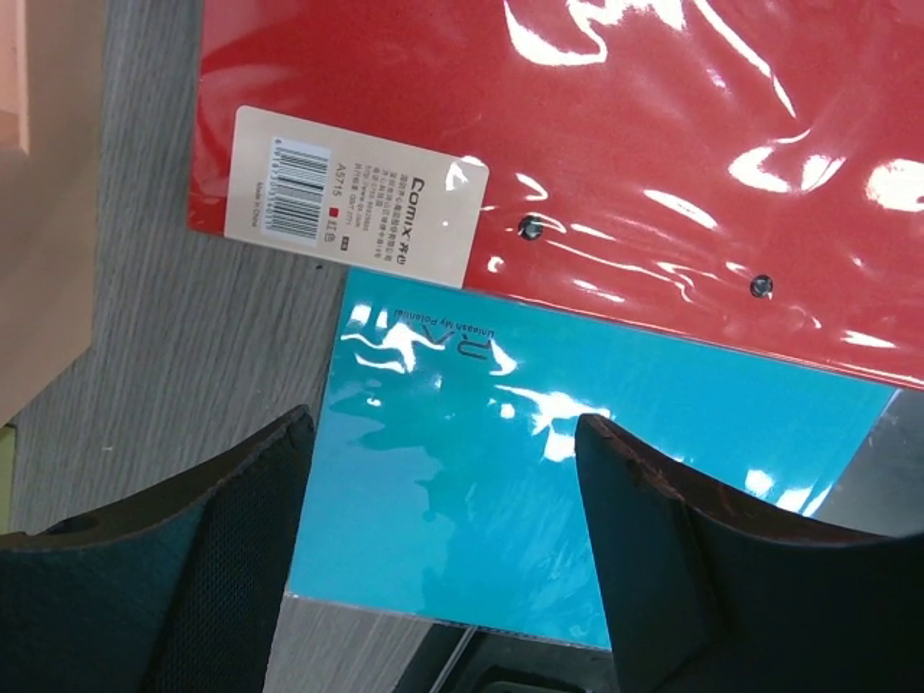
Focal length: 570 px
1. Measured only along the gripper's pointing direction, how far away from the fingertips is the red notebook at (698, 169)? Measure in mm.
Roughly 80 mm ahead of the tips.
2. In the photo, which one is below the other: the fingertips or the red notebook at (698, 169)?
The fingertips appear below the red notebook at (698, 169) in the photo.
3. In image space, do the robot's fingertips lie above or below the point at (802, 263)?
In the picture, the robot's fingertips are below the point at (802, 263).
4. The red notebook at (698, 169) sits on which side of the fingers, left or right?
Looks like right.
